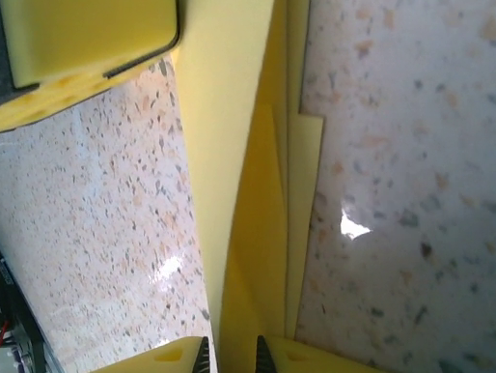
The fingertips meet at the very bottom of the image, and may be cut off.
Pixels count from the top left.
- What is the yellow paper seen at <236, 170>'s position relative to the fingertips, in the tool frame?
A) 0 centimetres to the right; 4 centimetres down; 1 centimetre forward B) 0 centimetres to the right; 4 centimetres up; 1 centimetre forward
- B
